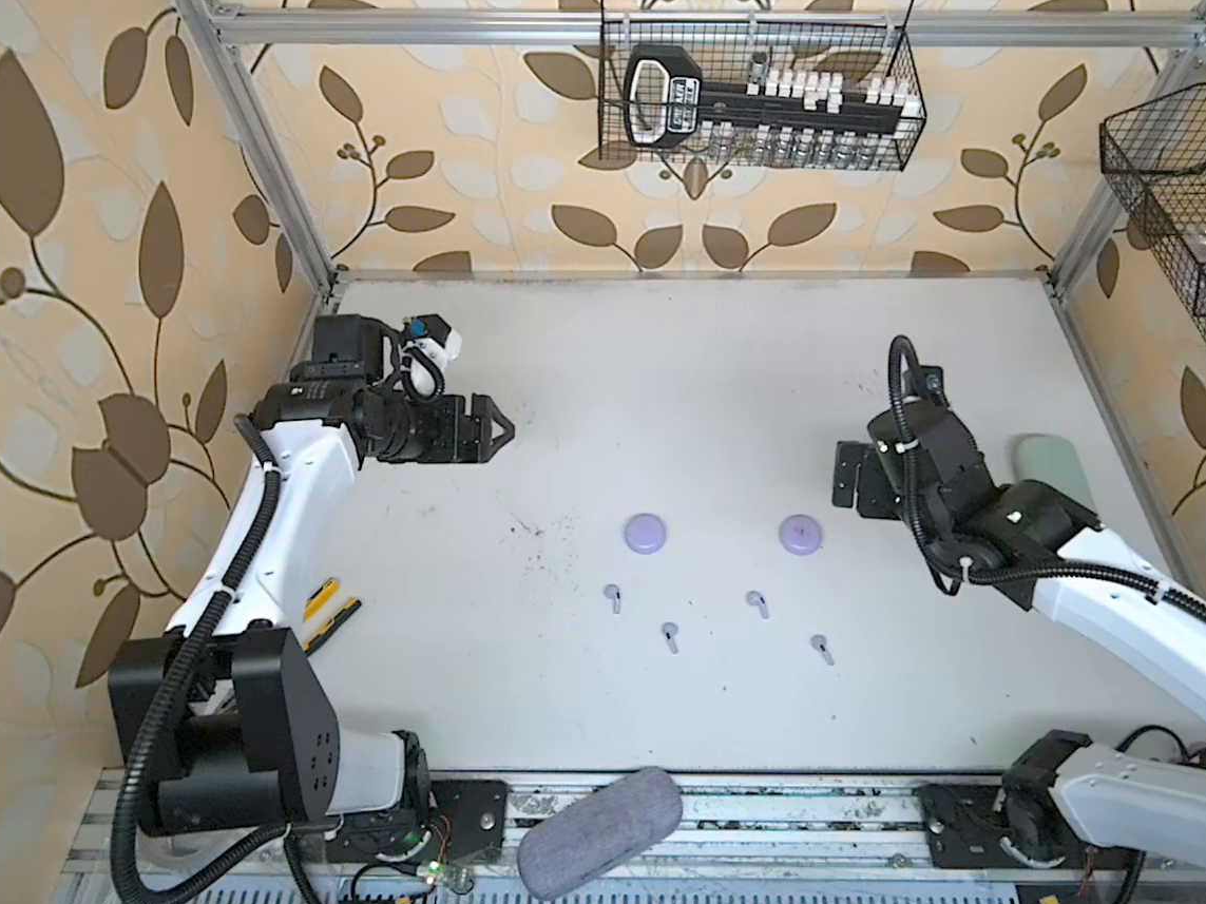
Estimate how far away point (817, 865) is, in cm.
74.1
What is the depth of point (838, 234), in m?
1.196
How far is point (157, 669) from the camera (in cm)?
40.9
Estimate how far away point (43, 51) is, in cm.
70.8
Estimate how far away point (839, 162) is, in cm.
90.0
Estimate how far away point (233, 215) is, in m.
1.031
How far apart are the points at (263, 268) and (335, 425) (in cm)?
67.9
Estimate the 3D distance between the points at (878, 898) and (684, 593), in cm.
33.7
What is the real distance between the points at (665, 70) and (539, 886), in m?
0.792
